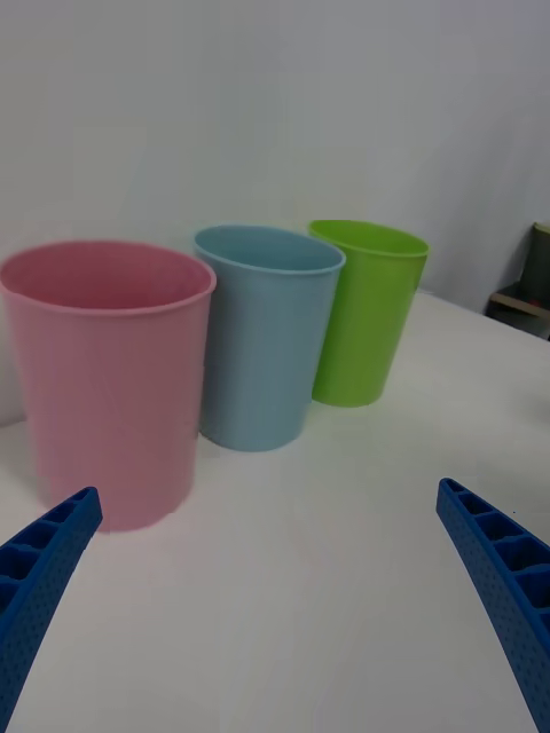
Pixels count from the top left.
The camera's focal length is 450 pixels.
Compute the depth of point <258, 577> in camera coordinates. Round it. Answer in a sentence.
From the viewpoint of this photo, point <258, 577> is 15 inches away.

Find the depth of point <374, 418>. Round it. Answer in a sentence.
In camera coordinates, point <374, 418> has a depth of 24 inches.

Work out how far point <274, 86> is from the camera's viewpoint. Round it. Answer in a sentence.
Along the camera's viewing axis, point <274, 86> is 22 inches out.

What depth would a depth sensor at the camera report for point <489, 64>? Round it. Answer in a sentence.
The camera is separated from point <489, 64> by 35 inches.

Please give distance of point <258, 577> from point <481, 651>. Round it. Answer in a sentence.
The real-world distance between point <258, 577> and point <481, 651> is approximately 7 inches.

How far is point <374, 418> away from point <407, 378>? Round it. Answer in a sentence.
The distance separating point <374, 418> and point <407, 378> is roughly 6 inches.

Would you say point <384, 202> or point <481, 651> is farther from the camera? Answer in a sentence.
Comparing how far point <384, 202> and point <481, 651> are from the camera, the farther is point <384, 202>.

